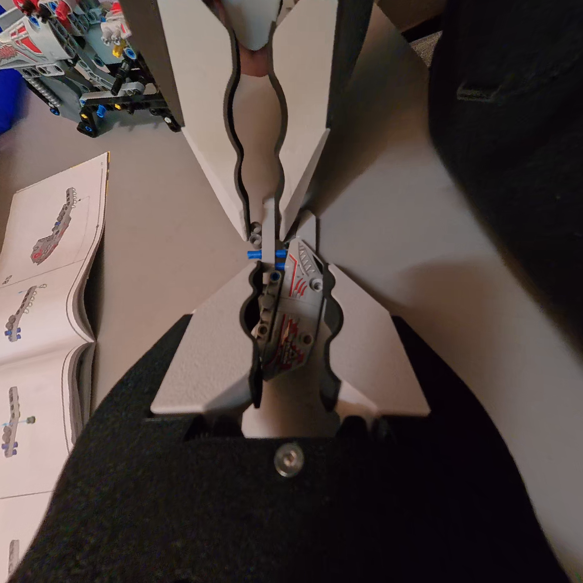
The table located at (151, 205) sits 21.1 centimetres from the camera.
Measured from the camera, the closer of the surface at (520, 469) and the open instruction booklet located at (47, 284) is the surface at (520, 469).
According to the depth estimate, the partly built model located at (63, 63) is 19.6 centimetres from the camera.
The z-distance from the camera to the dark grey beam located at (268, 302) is 14.0 centimetres.
